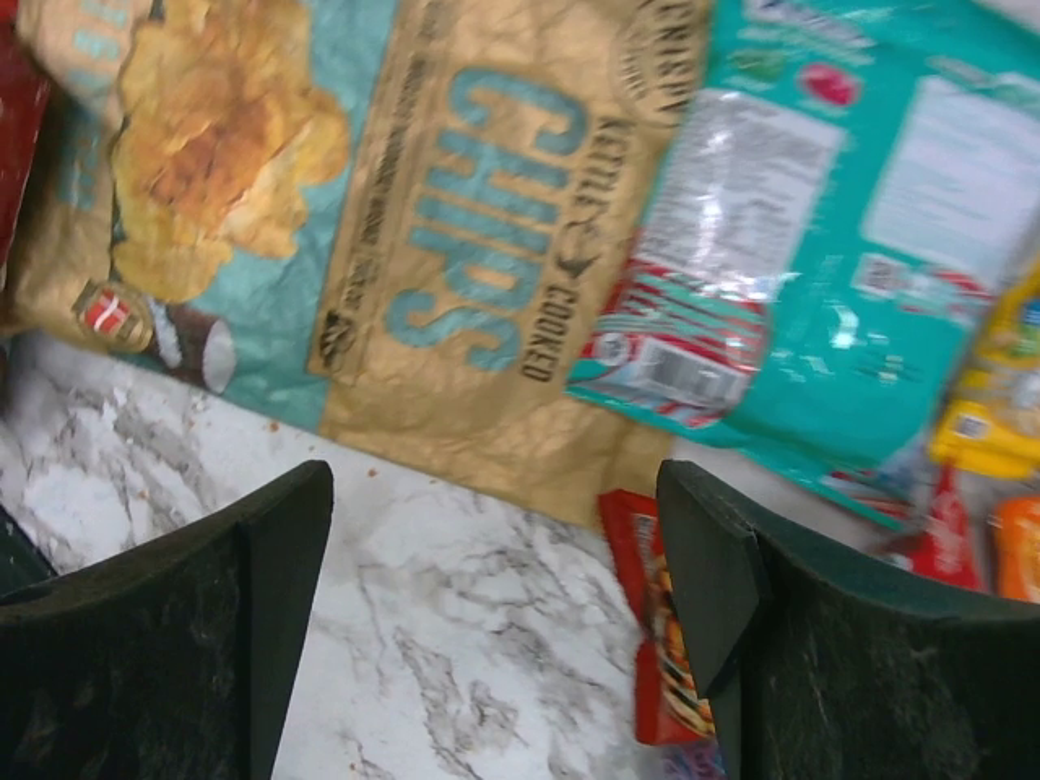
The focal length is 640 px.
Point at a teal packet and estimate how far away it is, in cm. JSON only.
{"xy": [842, 210], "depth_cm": 20.6}
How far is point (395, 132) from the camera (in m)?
0.234
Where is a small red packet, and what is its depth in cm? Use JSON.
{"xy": [940, 553], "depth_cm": 19.3}
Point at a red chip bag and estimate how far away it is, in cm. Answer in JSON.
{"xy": [670, 710], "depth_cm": 23.5}
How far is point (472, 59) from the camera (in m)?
0.234
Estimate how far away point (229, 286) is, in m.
0.238
